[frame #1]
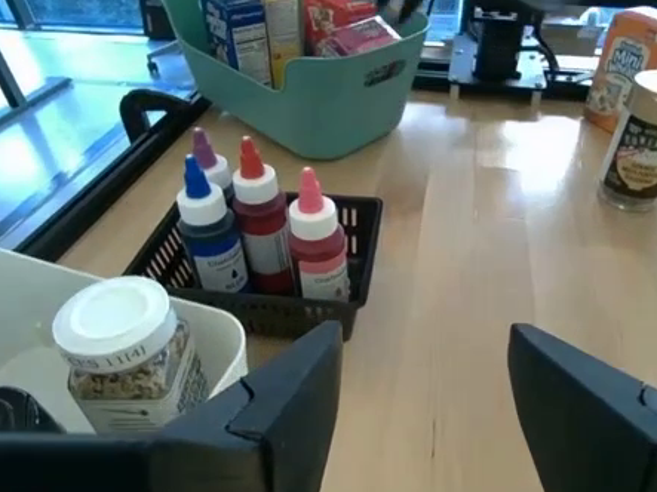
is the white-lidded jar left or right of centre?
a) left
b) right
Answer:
a) left
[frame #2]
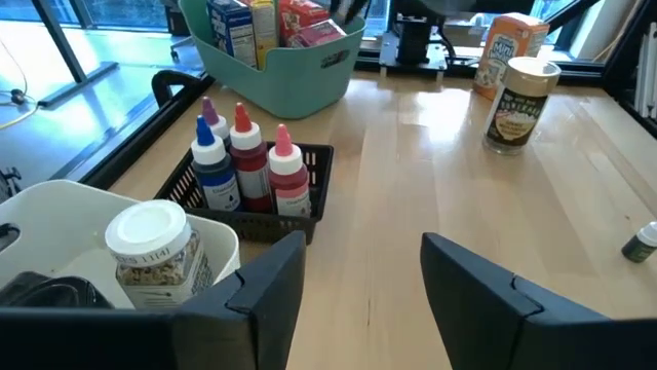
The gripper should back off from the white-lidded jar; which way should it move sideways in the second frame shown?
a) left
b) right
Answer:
b) right
